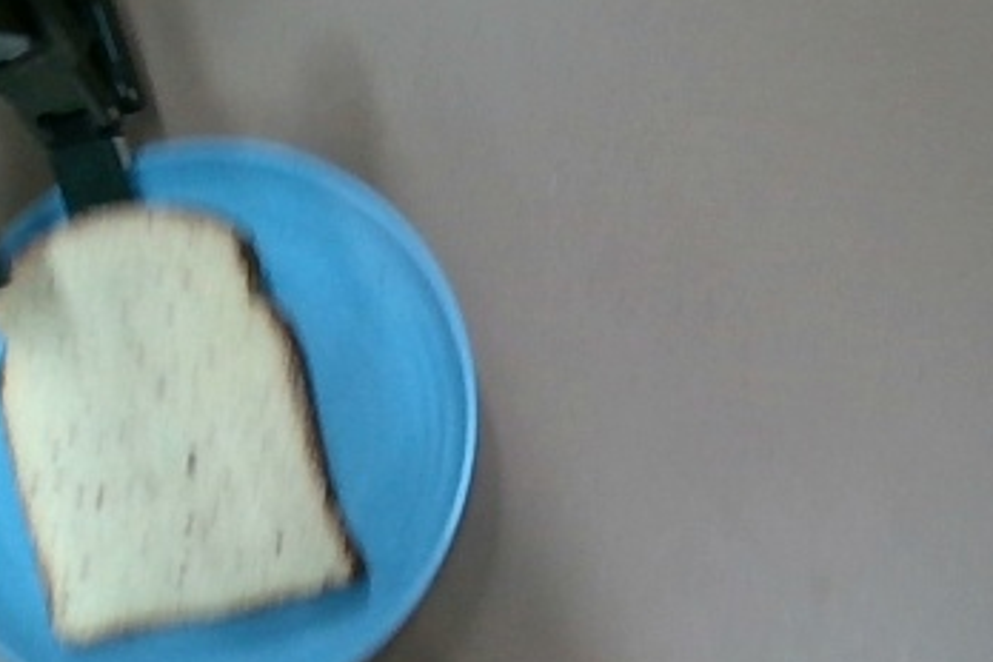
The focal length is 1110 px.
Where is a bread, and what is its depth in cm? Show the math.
Location: (152, 389)
Endpoints: (111, 210), (213, 616)
Size in the image = sqrt((213 - 111)^2 + (616 - 210)^2) = 419 px
Actual size ≈ 14.1 cm
Distance from the camera = focal length * actual size / size in the image = 1110 * 14.1 / 419 = 37.4 cm
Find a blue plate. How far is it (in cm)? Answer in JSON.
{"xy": [360, 289], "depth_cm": 37.8}
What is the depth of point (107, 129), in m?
0.361
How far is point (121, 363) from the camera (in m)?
0.370
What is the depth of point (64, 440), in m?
0.372
